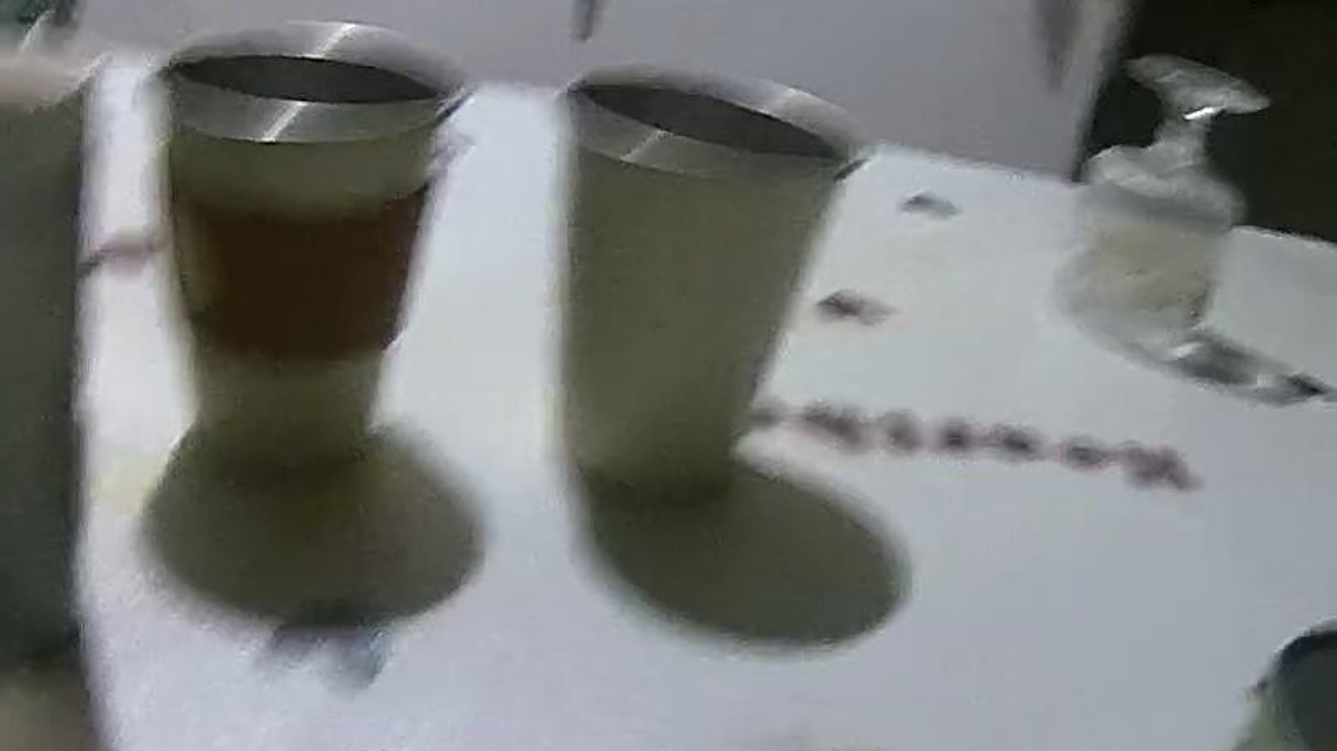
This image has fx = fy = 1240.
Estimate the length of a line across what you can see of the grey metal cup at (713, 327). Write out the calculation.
Real size ~ 11.7 cm
Opposite edges: (712, 488), (716, 82)
Size in the image = sqrt((716 - 712)**2 + (488 - 82)**2) = 406 px
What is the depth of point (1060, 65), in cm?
130.1
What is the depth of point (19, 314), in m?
0.183
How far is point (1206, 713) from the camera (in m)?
0.315
